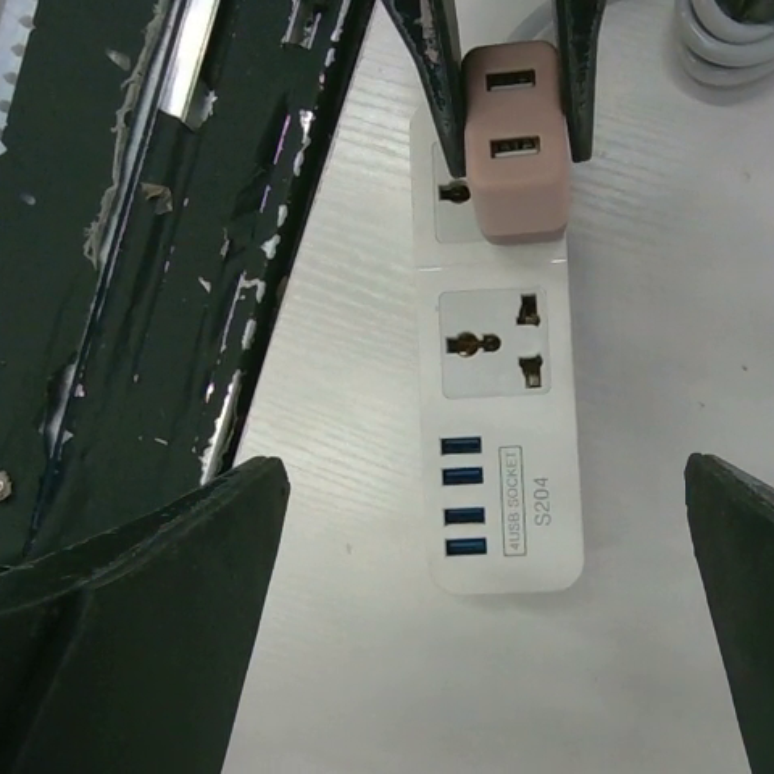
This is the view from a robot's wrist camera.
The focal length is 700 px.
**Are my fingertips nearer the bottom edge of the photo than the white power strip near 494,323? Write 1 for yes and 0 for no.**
1.

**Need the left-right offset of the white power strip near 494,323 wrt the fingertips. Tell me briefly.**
3 millimetres right.

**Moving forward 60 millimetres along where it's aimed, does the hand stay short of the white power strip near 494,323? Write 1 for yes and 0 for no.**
1

